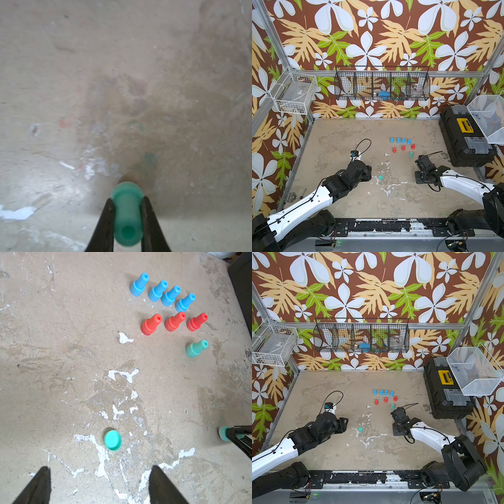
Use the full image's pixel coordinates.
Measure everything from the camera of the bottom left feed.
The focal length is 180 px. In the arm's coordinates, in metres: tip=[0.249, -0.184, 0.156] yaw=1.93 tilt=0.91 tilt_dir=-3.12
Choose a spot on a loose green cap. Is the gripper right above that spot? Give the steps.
Loose green cap: pixel (112, 439)
Going straight down, the gripper lands at: (56, 461)
Gap right in the image ≈ 0.077 m
Gap up in the image ≈ 0.025 m
Image right, in the arm's axes = (cos(yaw), sin(yaw)) = (cos(1.93), sin(1.93)) = (-0.352, 0.936)
Image up, in the arm's axes = (-sin(yaw), cos(yaw)) = (-0.936, -0.352)
Move = gap right · image right + gap up · image up = 0.077 · (-0.352, 0.936) + 0.025 · (-0.936, -0.352) = (-0.051, 0.063) m
New position = tip + move = (0.249, -0.184) + (-0.051, 0.063) = (0.198, -0.121) m
Distance to move = √((-0.051)² + 0.063²) = 0.081 m
Lined up (within 0.02 m)? 0.081 ≥ 0.02, so no
